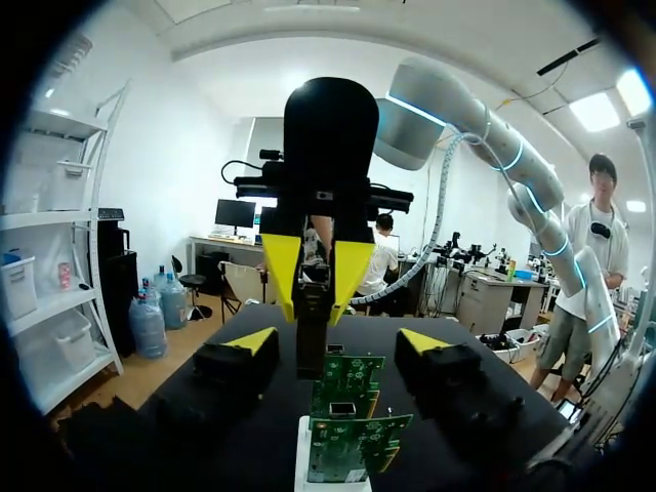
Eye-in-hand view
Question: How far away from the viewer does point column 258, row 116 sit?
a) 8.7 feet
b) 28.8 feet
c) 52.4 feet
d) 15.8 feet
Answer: a

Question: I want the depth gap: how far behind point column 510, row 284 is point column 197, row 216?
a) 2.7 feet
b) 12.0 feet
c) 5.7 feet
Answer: a

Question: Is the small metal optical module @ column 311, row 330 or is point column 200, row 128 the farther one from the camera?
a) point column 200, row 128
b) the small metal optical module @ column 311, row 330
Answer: a

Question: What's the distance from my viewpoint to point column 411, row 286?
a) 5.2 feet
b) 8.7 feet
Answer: b

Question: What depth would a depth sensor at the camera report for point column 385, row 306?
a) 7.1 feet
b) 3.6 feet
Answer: a

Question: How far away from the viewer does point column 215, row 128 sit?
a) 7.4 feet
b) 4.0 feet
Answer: a

